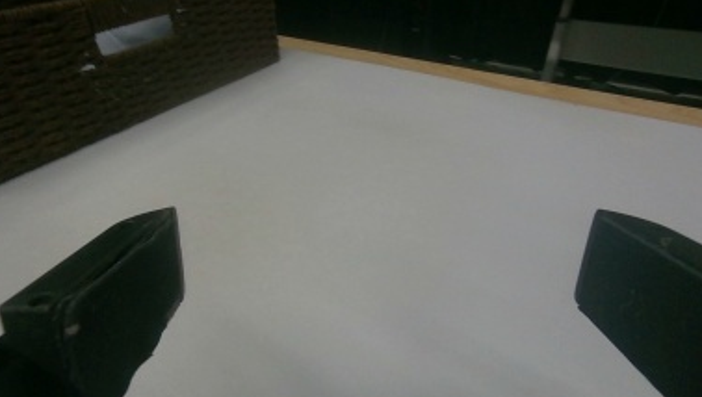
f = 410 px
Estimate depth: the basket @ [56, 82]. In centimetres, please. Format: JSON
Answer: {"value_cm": 33.1}
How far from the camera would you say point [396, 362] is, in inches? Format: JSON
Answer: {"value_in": 7.7}
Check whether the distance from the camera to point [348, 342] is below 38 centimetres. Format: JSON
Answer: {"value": true}
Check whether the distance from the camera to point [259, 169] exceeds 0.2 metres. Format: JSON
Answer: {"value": true}
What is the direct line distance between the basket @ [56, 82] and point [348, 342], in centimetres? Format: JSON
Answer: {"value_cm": 32.7}
